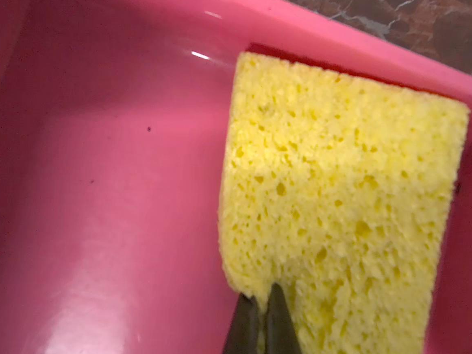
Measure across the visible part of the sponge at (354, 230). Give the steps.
Physical size: about 7.3 cm
Edges: (219, 204), (441, 248)
Apparent size = sqrt((441 - 219)^2 + (248 - 204)^2) = 226 px
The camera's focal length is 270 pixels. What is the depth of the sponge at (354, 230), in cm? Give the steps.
Distance from the camera = focal length * physical size / apparent size = 270 * 7.3 / 226 = 8.7 cm
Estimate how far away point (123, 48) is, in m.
0.095
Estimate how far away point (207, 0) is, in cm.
7.6
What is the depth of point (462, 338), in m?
0.102
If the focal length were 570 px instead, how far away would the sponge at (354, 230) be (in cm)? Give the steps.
Distance from the camera = focal length * physical size / apparent size = 570 * 7.3 / 226 = 18.4 cm
